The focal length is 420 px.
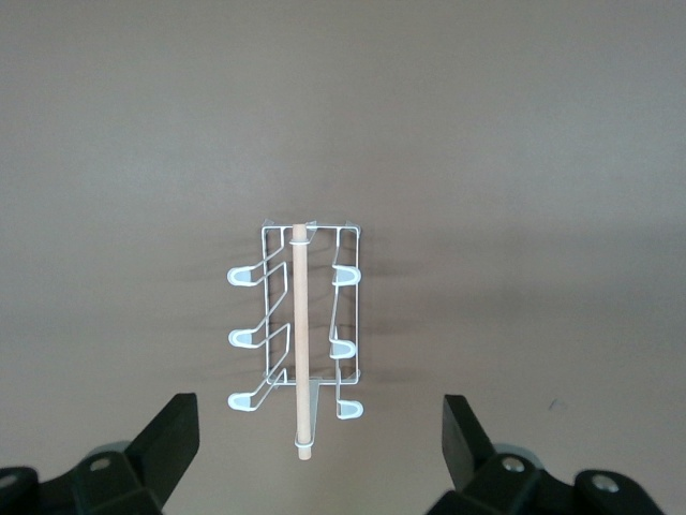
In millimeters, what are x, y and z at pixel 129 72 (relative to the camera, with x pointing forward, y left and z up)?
(548, 289, 253)

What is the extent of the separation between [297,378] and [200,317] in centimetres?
23.7

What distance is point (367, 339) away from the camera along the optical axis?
1.996 ft

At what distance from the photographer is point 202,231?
582 mm

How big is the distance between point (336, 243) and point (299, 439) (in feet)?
0.863

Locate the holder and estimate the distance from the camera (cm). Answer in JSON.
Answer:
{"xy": [302, 341], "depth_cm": 42.4}

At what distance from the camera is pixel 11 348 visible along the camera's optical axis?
0.601 meters

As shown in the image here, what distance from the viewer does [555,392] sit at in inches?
24.61

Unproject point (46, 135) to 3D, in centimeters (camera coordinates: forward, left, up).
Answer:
(55.8, 40.7, 17.1)

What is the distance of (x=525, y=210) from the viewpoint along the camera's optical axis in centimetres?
58.4

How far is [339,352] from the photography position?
44.5 centimetres

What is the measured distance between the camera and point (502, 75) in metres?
0.556

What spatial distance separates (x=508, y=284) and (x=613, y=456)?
328mm

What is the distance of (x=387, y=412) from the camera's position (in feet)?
2.053

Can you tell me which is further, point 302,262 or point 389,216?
point 389,216

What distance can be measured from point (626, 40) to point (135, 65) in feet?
2.153

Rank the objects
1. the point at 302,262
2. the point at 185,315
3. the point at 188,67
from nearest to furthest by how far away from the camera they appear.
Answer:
the point at 302,262 < the point at 188,67 < the point at 185,315

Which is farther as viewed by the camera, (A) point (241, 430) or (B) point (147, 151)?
(A) point (241, 430)
